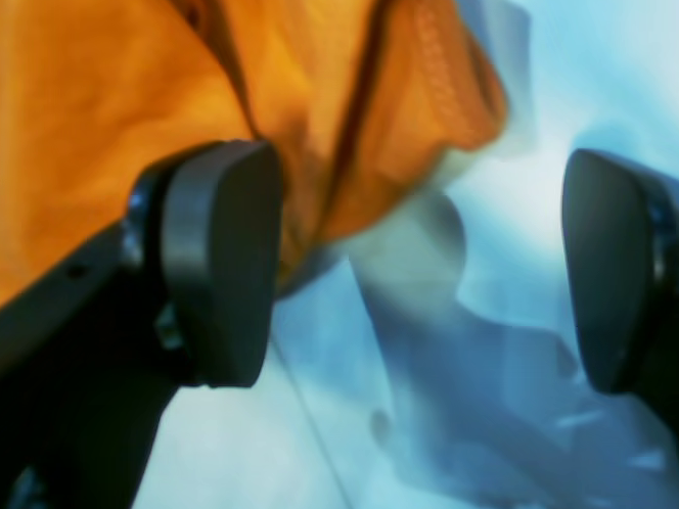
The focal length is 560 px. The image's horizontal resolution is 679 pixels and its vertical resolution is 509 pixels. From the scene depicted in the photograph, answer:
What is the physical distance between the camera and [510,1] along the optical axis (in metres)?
0.104

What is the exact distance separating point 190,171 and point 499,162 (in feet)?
0.207

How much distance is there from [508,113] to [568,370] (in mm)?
58

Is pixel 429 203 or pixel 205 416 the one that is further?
pixel 205 416

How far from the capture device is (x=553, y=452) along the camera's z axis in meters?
0.129

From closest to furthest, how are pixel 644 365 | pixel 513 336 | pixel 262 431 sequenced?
pixel 644 365 → pixel 513 336 → pixel 262 431

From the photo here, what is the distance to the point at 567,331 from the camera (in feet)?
0.387

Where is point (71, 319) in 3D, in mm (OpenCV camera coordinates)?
(-31, 8, 72)

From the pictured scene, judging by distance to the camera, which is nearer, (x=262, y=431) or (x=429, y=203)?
(x=429, y=203)

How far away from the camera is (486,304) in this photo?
0.127 metres

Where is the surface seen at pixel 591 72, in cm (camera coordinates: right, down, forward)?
(4.8, -3.5, 10.0)

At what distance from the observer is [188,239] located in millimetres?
81

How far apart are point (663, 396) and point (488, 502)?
0.267 feet

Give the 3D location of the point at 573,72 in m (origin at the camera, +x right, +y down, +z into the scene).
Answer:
(0.045, -0.035, 0.102)

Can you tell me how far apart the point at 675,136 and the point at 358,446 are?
11.6 centimetres

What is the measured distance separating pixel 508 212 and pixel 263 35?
0.215 feet

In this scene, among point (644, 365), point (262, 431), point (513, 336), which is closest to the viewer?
point (644, 365)

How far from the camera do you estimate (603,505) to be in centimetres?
12.6

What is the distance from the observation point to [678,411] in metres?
0.072

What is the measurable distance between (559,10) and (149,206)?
0.080 metres

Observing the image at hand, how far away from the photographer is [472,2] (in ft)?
0.353

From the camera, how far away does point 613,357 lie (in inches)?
3.19

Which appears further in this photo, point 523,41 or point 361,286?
point 361,286
